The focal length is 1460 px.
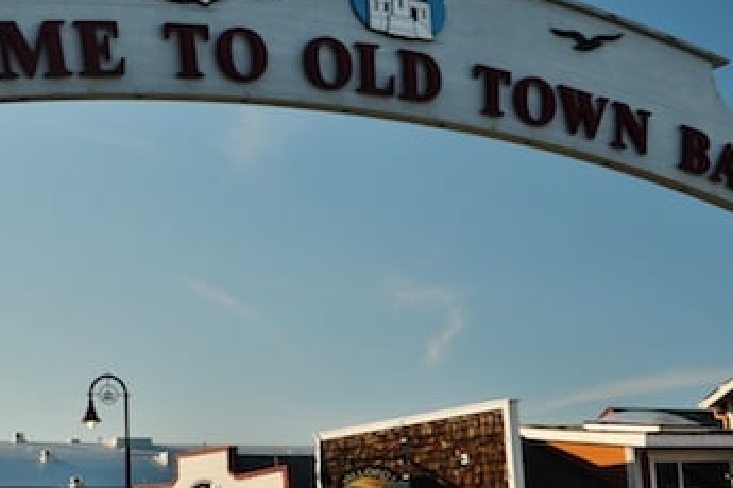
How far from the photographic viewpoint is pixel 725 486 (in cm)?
2562

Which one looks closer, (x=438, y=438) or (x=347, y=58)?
(x=347, y=58)

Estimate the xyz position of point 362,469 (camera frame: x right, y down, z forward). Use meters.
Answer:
(-0.08, 4.23, 27.33)

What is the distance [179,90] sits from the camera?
34.8 feet

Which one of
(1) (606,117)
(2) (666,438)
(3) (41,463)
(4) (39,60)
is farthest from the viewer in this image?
(3) (41,463)

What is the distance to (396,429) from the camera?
90.3 feet

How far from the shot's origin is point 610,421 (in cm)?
3049

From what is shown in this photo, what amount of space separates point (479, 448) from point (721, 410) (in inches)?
423

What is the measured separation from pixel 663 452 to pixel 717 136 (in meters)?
12.6

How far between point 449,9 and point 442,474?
15.3 m

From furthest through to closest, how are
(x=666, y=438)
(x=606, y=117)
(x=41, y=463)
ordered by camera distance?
(x=41, y=463), (x=666, y=438), (x=606, y=117)

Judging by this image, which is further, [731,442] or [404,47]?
[731,442]

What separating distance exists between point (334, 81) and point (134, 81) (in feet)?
5.40

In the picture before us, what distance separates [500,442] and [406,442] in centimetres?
296

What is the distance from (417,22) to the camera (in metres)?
11.8

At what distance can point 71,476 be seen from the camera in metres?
64.0

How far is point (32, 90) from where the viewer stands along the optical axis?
10.0 metres

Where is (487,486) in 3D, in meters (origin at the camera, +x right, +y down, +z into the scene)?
(2.03, 4.11, 24.84)

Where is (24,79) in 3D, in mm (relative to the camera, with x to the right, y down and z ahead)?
(-2376, -1147, 10026)

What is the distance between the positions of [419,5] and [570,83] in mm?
1603

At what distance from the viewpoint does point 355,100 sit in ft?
37.2

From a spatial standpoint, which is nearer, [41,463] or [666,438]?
[666,438]

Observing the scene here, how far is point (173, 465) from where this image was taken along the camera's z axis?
7126 centimetres
